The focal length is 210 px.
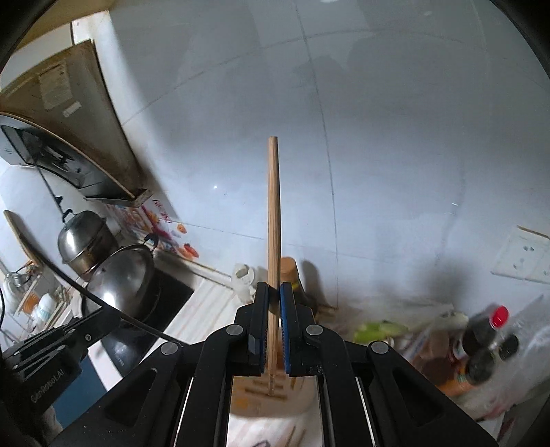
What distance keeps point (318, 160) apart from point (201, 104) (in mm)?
151

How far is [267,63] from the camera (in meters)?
0.14

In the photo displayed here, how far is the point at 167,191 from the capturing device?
1.238 ft

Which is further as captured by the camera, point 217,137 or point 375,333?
point 375,333

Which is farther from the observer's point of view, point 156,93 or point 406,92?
point 156,93

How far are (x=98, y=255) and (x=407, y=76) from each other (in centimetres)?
98.4

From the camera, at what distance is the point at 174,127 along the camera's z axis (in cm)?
24.7

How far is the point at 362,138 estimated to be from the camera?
159 millimetres

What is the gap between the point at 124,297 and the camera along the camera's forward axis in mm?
452

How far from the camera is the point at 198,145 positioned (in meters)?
0.25

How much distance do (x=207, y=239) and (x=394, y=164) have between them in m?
0.38

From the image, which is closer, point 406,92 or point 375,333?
point 406,92

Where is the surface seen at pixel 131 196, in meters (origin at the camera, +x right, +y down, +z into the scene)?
(-0.288, -0.076, 0.349)

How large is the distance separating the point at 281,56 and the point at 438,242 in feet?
0.80

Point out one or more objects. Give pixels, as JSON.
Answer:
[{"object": "wooden chopstick", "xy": [273, 220]}]

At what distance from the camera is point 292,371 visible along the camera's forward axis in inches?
2.59

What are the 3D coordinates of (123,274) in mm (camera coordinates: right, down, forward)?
(-438, 118, 489)

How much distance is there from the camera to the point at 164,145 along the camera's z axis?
28.5 cm
